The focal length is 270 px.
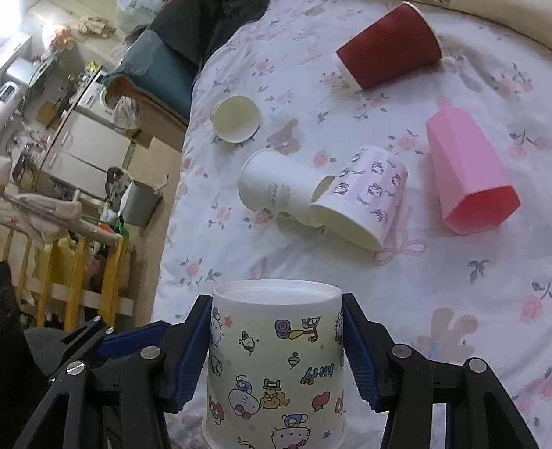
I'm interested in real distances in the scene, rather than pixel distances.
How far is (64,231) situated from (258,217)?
150.5cm

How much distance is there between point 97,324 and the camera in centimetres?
17.1

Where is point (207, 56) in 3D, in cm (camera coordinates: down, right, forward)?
(-45.3, -18.3, 60.9)

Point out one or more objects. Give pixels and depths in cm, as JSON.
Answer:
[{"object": "cartoon-printed paper cup", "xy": [276, 374], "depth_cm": 8.1}]

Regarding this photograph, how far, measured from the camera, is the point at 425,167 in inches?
8.94

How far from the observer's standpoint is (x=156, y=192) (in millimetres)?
1601

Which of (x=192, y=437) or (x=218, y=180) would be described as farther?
(x=218, y=180)

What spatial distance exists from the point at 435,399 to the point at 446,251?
16.3cm

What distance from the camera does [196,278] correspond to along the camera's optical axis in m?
0.35

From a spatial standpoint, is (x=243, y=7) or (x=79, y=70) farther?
(x=79, y=70)

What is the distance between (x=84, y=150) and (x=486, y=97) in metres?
2.79

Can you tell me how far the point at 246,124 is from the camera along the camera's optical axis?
1.281ft

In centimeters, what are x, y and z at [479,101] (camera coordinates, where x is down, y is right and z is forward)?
(-13.6, 22.1, 20.9)

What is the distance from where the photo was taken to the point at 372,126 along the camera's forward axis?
0.926 feet

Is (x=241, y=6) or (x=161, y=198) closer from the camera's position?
(x=241, y=6)

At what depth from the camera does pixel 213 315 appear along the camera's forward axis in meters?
0.10

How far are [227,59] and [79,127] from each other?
236.0 cm

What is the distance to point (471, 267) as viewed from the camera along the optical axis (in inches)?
6.89
